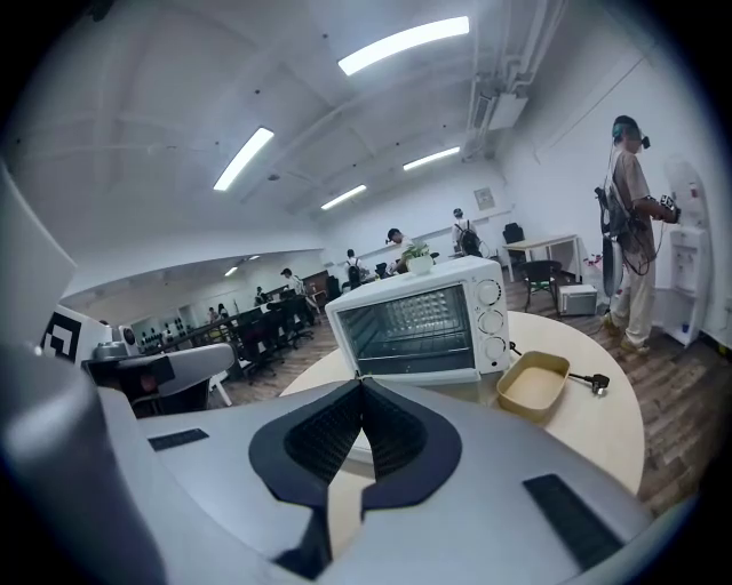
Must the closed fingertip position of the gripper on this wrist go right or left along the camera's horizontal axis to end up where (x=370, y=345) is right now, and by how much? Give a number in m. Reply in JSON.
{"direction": "right", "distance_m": 0.034}

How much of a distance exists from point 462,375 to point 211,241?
3.89m

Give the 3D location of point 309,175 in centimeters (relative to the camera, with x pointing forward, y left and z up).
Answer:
(322.2, 113.2, 257.2)

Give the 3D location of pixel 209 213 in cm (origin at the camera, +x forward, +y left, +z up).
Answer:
(247.8, 288.2, 154.9)

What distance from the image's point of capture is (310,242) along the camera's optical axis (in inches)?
193.26

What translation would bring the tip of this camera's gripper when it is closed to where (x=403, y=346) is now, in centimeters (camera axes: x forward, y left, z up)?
(45.7, -14.6, -12.4)

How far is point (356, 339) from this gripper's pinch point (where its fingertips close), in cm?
41.4

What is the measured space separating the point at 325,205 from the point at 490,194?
162.65 inches

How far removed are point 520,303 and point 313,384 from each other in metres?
2.85

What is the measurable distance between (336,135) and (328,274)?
13.126 feet

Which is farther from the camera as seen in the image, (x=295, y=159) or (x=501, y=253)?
(x=501, y=253)

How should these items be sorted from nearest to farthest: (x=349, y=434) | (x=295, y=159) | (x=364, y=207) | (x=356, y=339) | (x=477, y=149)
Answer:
(x=349, y=434) < (x=356, y=339) < (x=295, y=159) < (x=477, y=149) < (x=364, y=207)

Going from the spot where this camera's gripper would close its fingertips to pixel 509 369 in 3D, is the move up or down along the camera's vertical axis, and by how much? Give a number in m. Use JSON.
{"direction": "down", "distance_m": 0.106}

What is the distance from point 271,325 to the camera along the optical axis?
2.48 m

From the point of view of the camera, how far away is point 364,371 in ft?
1.64

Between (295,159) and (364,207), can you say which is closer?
(295,159)

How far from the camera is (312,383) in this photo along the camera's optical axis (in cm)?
58.9

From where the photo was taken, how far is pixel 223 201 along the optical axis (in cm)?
271.3

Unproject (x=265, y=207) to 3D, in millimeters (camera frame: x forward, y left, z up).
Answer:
(3626, 2322, 2114)

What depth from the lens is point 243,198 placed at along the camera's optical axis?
3014 mm

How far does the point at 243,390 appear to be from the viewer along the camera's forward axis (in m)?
1.96

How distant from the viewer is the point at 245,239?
10.352ft

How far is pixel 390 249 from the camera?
4802mm

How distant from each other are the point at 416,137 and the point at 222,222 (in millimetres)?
4284

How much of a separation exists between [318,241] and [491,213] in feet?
16.16

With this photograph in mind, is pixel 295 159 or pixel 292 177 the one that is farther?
pixel 292 177

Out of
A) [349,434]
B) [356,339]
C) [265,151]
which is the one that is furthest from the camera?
[265,151]
